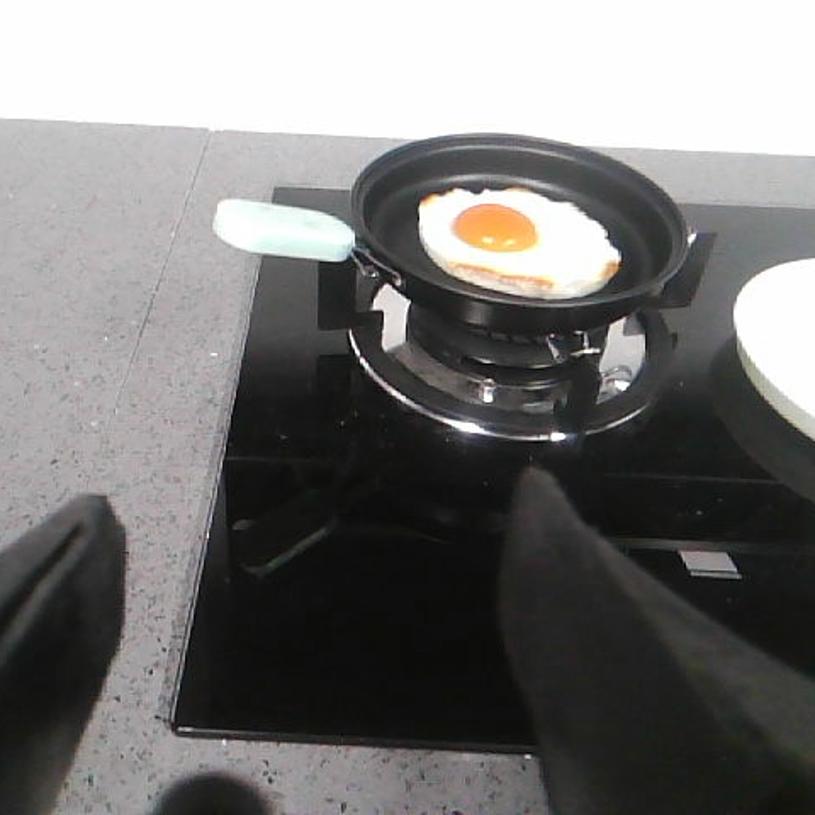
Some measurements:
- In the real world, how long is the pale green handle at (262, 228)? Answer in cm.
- 6.1 cm
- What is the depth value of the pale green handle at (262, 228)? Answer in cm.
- 33.7 cm
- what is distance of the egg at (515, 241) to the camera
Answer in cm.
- 41.3 cm
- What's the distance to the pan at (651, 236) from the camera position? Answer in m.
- 0.418 m
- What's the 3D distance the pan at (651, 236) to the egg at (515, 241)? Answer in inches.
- 2.7 in
